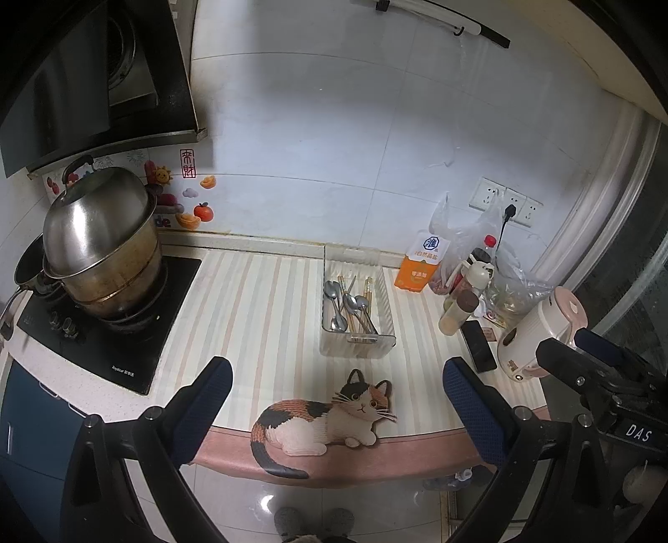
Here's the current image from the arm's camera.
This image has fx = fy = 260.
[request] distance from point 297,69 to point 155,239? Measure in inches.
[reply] Around 18.1 in
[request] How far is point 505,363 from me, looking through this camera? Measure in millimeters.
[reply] Around 549 mm
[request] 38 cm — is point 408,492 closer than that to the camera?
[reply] No
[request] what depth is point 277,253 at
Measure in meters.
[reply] Around 0.722 m
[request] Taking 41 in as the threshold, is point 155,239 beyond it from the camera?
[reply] No
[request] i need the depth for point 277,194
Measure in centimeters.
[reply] Around 59.8 cm
